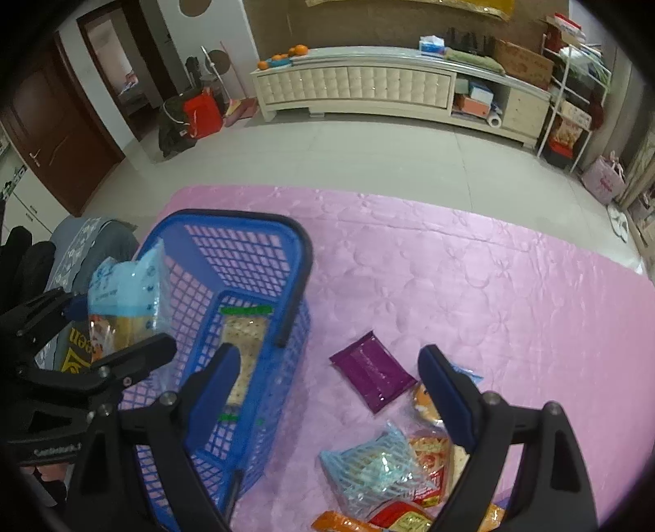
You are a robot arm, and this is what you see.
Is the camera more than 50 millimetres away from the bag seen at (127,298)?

yes

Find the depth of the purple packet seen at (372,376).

around 227 millimetres

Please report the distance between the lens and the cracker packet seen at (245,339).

around 260 millimetres

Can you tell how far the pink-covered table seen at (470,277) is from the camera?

around 264 millimetres

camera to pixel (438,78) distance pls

around 847 millimetres

